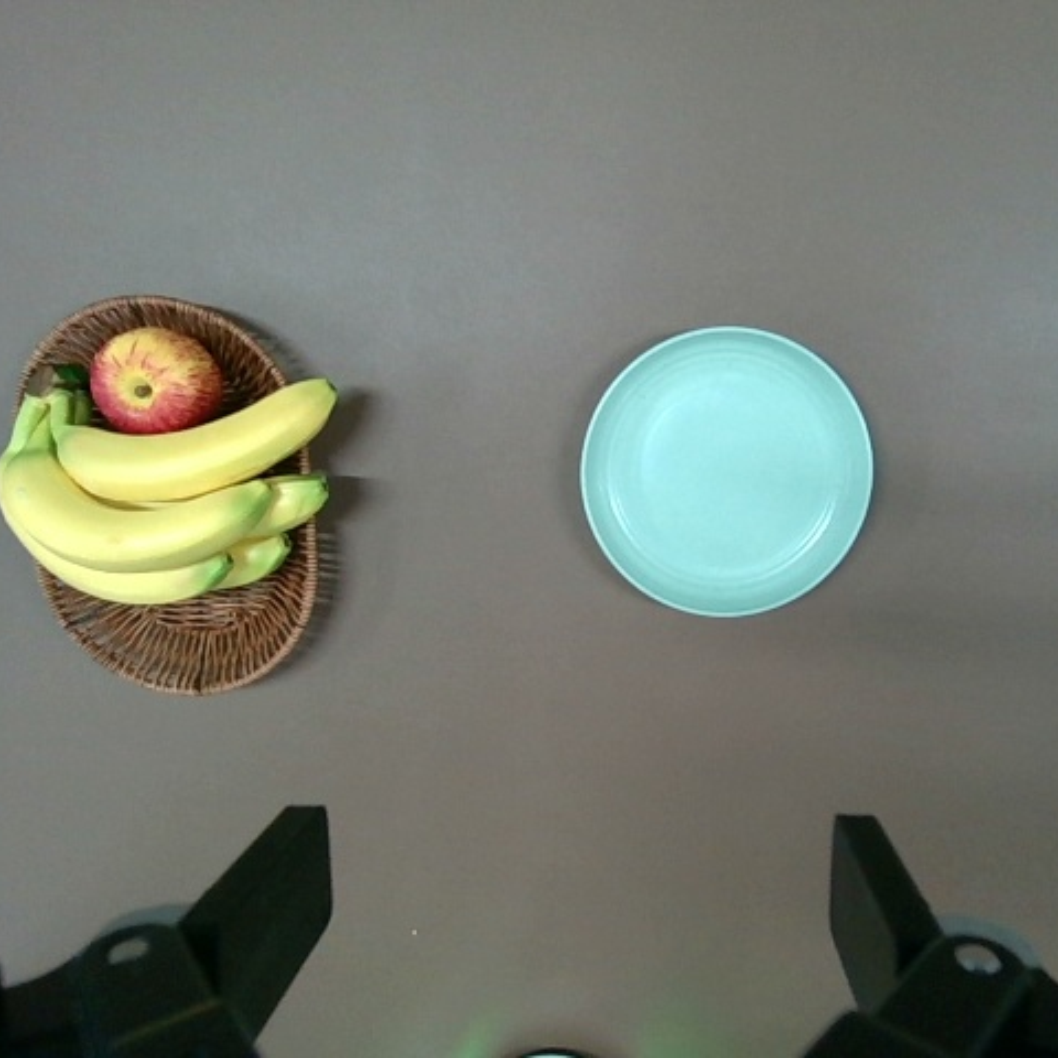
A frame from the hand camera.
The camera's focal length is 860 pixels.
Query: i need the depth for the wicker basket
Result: 63.1cm
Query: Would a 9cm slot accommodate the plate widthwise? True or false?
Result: false
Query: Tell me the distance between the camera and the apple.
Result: 53.1cm
